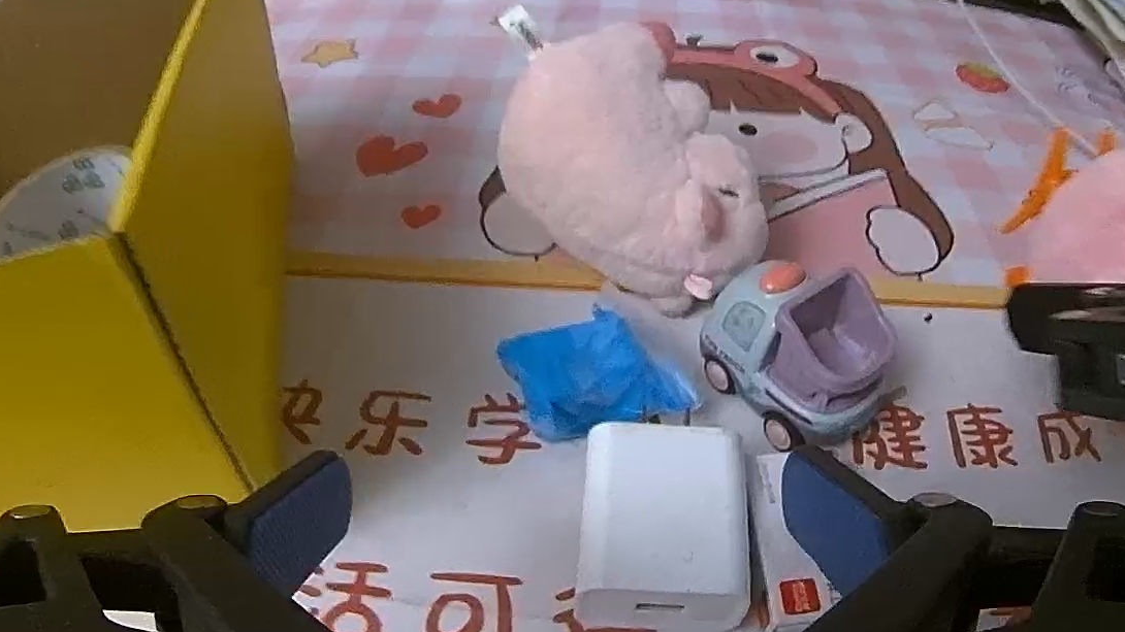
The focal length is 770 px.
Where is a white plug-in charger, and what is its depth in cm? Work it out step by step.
Position in the image: (662, 532)
Edge pixels: (582, 524), (747, 527)
Apparent span = sqrt((747 - 582)^2 + (527 - 524)^2) = 165 px
Physical span ≈ 4.3 cm
Distance from the camera = focal length * physical span / apparent span = 770 * 4.3 / 165 = 20.1 cm
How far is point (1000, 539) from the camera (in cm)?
8.5
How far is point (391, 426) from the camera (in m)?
0.241
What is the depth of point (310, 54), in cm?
43.9
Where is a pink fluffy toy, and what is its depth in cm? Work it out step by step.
Position in the image: (610, 155)
Edge pixels: (552, 236), (709, 102)
Apparent span = sqrt((709 - 552)^2 + (236 - 102)^2) = 206 px
Physical span ≈ 7.5 cm
Distance from the camera = focal length * physical span / apparent span = 770 * 7.5 / 206 = 28.0 cm
